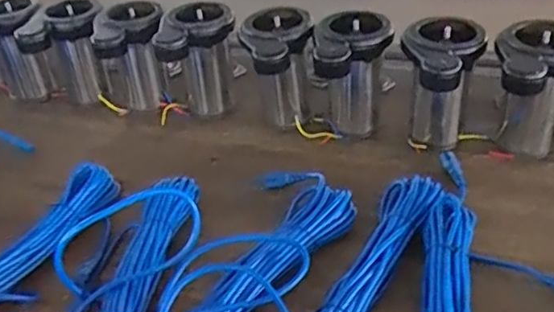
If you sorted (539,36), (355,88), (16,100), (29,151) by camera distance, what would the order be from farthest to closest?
(16,100) > (29,151) > (355,88) > (539,36)

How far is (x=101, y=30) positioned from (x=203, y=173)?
337 mm

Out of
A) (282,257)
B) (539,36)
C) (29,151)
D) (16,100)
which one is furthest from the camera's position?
(16,100)

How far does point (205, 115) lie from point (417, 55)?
16.71 inches

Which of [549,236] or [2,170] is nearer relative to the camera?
[549,236]

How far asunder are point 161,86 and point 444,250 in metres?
0.623

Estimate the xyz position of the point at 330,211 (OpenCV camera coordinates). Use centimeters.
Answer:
(7.3, 7.5, 82.7)

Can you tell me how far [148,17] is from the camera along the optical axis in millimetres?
1059

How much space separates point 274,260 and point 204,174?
0.305 metres

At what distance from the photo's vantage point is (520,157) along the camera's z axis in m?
0.954

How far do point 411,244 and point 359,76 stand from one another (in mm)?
323

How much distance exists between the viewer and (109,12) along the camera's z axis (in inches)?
44.17

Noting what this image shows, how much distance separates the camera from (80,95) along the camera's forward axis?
1.231 m

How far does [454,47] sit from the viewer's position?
2.866ft

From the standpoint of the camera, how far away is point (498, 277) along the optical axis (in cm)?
74.5

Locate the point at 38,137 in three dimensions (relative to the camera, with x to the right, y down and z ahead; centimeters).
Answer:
(-49.1, -3.7, 124.7)

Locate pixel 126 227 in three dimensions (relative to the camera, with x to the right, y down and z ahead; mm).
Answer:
(-215, 103, 865)

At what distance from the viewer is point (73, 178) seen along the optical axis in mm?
927

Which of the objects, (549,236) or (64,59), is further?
(64,59)

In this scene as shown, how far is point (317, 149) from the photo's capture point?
3.317 feet

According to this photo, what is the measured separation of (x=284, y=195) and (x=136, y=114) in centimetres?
38.4

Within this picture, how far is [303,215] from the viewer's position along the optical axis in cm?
82.6

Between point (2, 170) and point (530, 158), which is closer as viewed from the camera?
point (530, 158)
